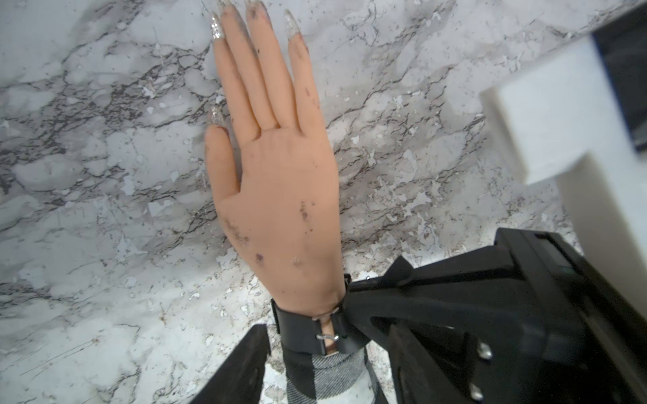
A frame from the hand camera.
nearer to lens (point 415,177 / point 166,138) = Point 166,138
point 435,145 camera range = 20 cm
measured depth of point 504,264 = 10 cm
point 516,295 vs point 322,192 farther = Point 322,192
